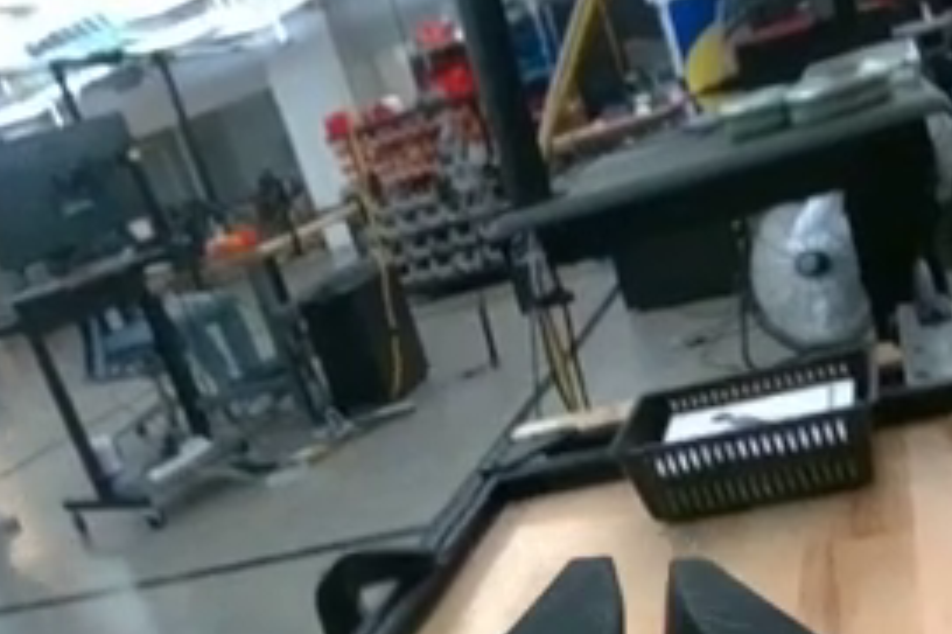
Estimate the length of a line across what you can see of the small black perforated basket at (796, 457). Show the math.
Actual size ≈ 13.8 cm
Edge pixels: (621, 463), (868, 416)
Size in the image = √((868 - 621)² + (463 - 416)²) = 251 px
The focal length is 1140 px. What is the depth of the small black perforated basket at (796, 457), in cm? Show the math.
Depth = focal length × actual size / size in the image = 1140 × 13.8 / 251 = 62.7 cm
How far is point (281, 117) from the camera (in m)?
5.164
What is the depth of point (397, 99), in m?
5.103
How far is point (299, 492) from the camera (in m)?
3.930
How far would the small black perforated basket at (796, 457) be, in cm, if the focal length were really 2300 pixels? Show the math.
Depth = focal length × actual size / size in the image = 2300 × 13.8 / 251 = 126.5 cm
